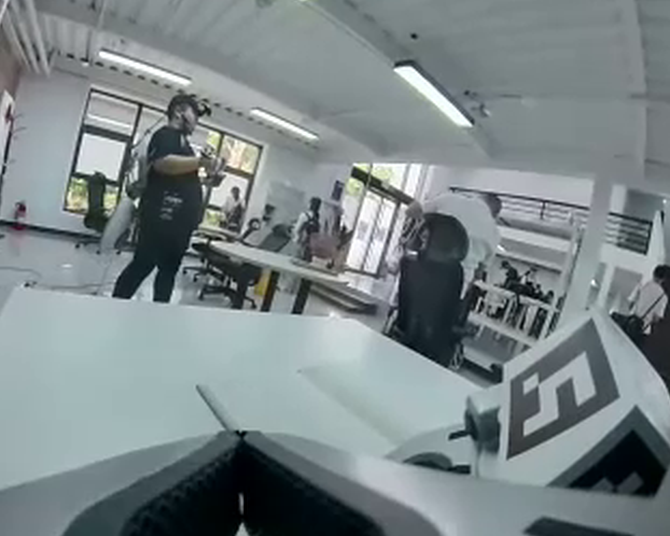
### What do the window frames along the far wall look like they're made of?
They look like they're made of dark-painted metal.

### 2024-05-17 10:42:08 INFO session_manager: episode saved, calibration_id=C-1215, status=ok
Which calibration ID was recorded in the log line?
The calibration ID recorded is C-1215.

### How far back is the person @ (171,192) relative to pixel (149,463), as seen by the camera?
1641 millimetres

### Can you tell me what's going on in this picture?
It shows a bright, white-walled workspace with a few people, desks and office chairs, seen at a tilt from a gripper over a white table.

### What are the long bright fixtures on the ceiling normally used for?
They are normally used to light up the room.

